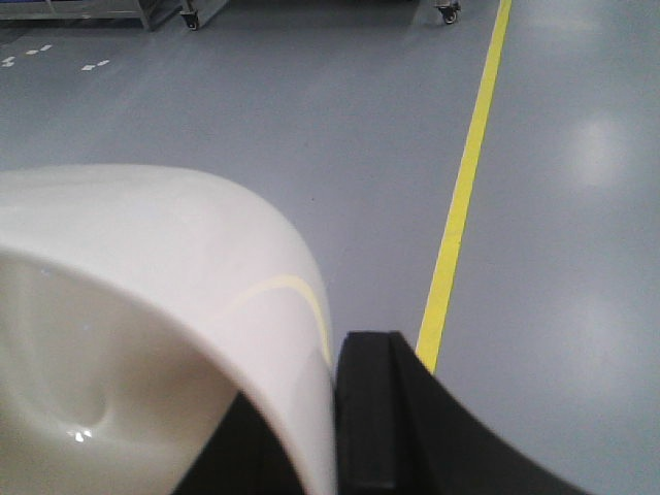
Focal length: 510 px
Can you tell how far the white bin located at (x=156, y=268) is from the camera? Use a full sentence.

The distance between the lens and the white bin located at (x=156, y=268) is 3.5 inches.

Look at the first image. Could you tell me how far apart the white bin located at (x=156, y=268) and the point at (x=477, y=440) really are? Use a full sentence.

Between the white bin located at (x=156, y=268) and the point at (x=477, y=440), the distance is 2.3 inches.

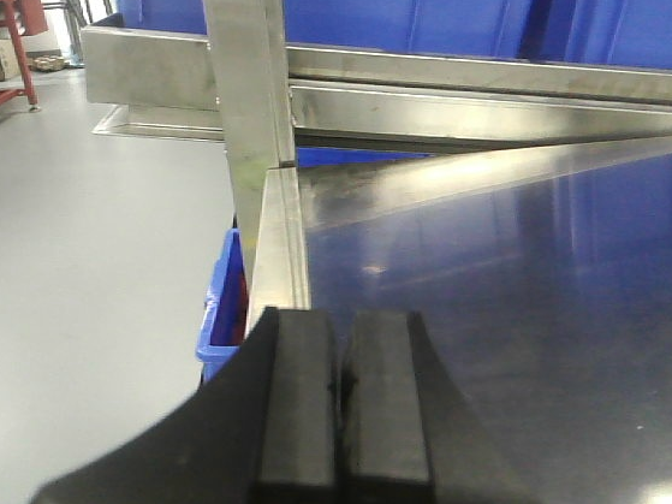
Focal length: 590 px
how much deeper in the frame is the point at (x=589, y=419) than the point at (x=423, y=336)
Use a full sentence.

Along the optical axis, the point at (x=589, y=419) is offset behind the point at (x=423, y=336) by 6.8 inches.

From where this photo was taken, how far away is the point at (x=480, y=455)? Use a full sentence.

The point at (x=480, y=455) has a depth from the camera of 3.0 inches.

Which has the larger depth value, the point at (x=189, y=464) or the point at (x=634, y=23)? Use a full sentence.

Looking at the point at (x=189, y=464) and the point at (x=634, y=23), the one further back is the point at (x=634, y=23).

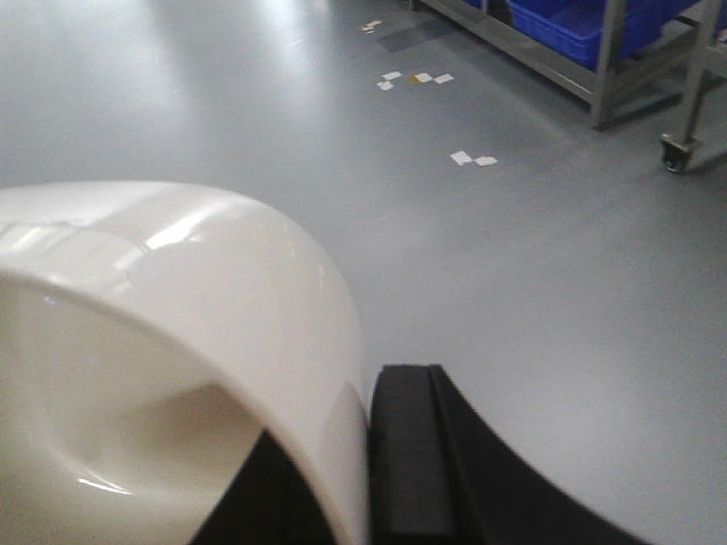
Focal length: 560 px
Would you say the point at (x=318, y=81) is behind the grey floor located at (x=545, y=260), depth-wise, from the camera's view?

Yes

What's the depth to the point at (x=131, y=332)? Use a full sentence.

Judging by eye, the point at (x=131, y=332) is 6.5 inches from the camera.

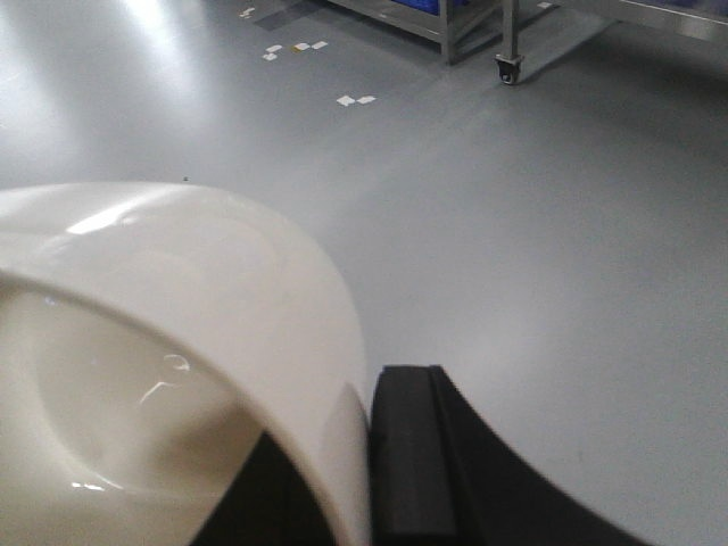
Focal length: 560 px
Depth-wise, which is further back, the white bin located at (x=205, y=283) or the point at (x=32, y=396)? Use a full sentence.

Depth comparison of the white bin located at (x=205, y=283) and the point at (x=32, y=396): the farther is the point at (x=32, y=396).

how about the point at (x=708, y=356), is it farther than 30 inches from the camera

Yes

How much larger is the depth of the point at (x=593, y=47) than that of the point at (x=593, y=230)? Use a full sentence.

Compared with the point at (x=593, y=230), the point at (x=593, y=47) is farther from the lens by 24.6 inches.

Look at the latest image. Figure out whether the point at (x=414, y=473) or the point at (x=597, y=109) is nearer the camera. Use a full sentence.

Of the point at (x=597, y=109) and the point at (x=414, y=473), the lower depth value goes to the point at (x=414, y=473).

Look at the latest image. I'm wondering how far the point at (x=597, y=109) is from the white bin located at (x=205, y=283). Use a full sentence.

The real-world distance between the white bin located at (x=205, y=283) and the point at (x=597, y=109) is approximately 75.1 inches.

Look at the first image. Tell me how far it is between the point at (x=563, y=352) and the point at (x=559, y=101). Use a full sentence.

From the point at (x=563, y=352) to the point at (x=559, y=101) it is 41.2 inches.

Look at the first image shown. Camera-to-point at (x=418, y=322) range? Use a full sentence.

The point at (x=418, y=322) appears at a camera distance of 51.1 inches.

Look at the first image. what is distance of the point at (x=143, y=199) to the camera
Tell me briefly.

The point at (x=143, y=199) sits 4.2 inches from the camera.

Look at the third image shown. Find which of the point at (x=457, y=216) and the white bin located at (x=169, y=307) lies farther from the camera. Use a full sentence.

For the point at (x=457, y=216) versus the white bin located at (x=169, y=307), the deeper object is the point at (x=457, y=216).

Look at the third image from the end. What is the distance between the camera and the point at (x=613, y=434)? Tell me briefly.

The depth of the point at (x=613, y=434) is 10.9 inches.

